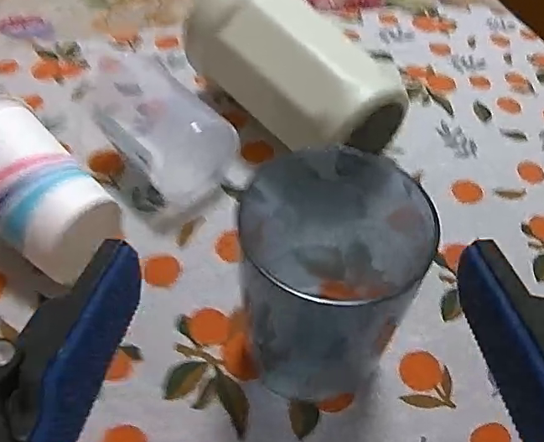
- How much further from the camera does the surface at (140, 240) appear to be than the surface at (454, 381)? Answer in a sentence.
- Along the optical axis, the surface at (140, 240) is offset behind the surface at (454, 381) by 4.8 centimetres.
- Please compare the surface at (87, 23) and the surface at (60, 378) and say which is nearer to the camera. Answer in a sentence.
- Of the surface at (87, 23) and the surface at (60, 378), the lower depth value goes to the surface at (60, 378).
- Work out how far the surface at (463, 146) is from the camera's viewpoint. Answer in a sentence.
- Seen from the camera, the surface at (463, 146) lies at a depth of 33.5 centimetres.
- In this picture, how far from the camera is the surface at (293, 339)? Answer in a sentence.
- The surface at (293, 339) lies at roughly 16.9 centimetres from the camera.
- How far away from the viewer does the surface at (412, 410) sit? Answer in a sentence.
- The surface at (412, 410) has a depth from the camera of 22.0 centimetres.
